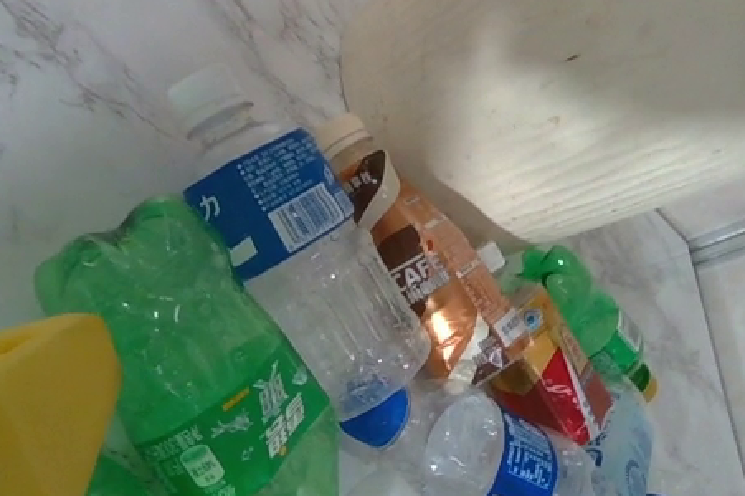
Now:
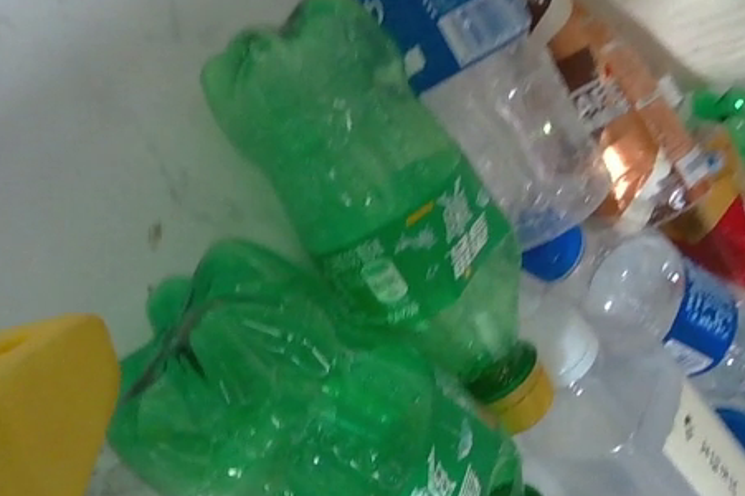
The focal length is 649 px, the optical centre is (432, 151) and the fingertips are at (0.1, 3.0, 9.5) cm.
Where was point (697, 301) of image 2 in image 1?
[517, 455]
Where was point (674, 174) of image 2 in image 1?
[492, 335]
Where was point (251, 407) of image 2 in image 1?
out of view
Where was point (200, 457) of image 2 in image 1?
out of view
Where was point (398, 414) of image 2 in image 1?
out of view
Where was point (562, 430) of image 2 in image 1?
out of view
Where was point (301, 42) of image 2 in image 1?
[131, 246]
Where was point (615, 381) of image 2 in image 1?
out of view
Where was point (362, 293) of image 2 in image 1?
[182, 479]
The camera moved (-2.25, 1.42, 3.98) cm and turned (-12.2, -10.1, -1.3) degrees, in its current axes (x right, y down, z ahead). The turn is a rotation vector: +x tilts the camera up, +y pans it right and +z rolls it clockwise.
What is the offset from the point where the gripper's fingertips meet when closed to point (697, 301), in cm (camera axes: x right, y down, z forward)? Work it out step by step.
Match in image 1: (517, 455)
Lens distortion: small
With the camera's turn undone = (517, 455) rotated by (12.2, 10.1, 1.3) degrees = (622, 310)
Parallax in x = 622 - 697 = -75 px
Pixels from centre = 622 - 432 = 190 px
Depth = (focal length * move right - pixels from centre * move ahead) / parallax = (649 * (-2.25) - 190 * 3.98) / (-75) = (-1460.25 - 756.2) / (-75) = -2216.45 / (-75) = 29.6 cm
Right of the camera = (x - centre x) * depth / focal length = (697 - 432) * 29.6 / 649 = 12.1 cm
Down from the camera = (y - centre y) * depth / focal length = (301 - 151) * 29.6 / 649 = 6.8 cm
Offset = (right, down, depth) - fingertips = (12.1, 6.8, 29.6) - (0.1, 3.0, 9.5) = (12.0, 3.8, 20.1) cm
Between the fingers? no
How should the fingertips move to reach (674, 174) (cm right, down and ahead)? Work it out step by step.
Match in image 1: (492, 335)
Lens distortion: small
With the camera's turn undone = (492, 335) rotated by (12.2, 10.1, 1.3) degrees = (604, 198)
Parallax in x = 604 - 674 = -70 px
Pixels from centre = 604 - 432 = 172 px
Depth = (focal length * move right - pixels from centre * move ahead) / parallax = (649 * (-2.25) - 172 * 3.98) / (-70) = (-1460.25 - 684.56) / (-70) = -2144.81 / (-70) = 30.6 cm
Right of the camera = (x - centre x) * depth / focal length = (674 - 432) * 30.6 / 649 = 11.4 cm
Down from the camera = (y - centre y) * depth / focal length = (174 - 151) * 30.6 / 649 = 1.1 cm
Offset = (right, down, depth) - fingertips = (11.4, 1.1, 30.6) - (0.1, 3.0, 9.5) = (11.3, -1.9, 21.1) cm
Between the fingers? no
